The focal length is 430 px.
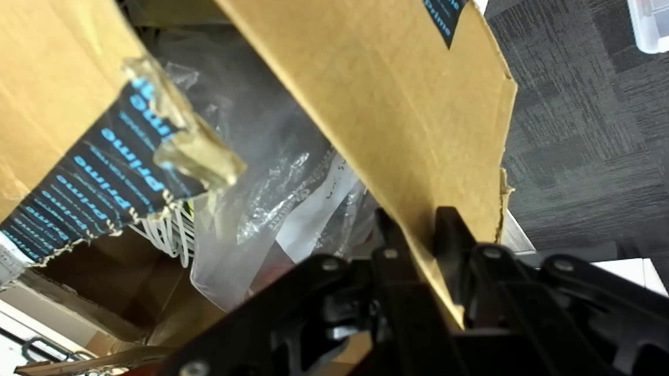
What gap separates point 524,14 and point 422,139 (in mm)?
1224

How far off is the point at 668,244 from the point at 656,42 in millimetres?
928

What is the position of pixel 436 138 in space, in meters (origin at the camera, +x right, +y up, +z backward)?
(0.047, 0.023, -0.199)

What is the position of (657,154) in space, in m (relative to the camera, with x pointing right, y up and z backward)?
(1.031, 0.106, -1.359)

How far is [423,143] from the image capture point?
0.188m

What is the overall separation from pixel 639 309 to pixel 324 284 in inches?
3.00

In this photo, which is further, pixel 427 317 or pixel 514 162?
pixel 514 162

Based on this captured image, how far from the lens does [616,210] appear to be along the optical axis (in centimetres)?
157.0

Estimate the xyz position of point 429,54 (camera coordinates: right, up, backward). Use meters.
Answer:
(0.047, 0.066, -0.213)

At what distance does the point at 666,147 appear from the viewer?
1329mm

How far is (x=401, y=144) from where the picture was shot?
0.174 m

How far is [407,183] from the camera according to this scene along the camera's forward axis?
171mm

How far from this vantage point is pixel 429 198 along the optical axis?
0.598 ft

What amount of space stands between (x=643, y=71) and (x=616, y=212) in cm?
58.8

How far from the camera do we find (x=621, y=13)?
111.6cm

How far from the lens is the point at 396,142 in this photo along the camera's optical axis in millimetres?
172

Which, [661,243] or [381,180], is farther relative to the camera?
[661,243]

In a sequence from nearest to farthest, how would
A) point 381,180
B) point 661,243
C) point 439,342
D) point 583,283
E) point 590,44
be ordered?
point 439,342 → point 583,283 → point 381,180 → point 590,44 → point 661,243

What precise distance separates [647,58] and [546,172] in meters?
0.495

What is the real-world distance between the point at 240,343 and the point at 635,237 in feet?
6.342

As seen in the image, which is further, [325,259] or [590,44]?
[590,44]

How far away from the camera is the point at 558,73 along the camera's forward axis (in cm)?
128.7

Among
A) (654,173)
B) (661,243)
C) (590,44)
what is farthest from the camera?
(661,243)
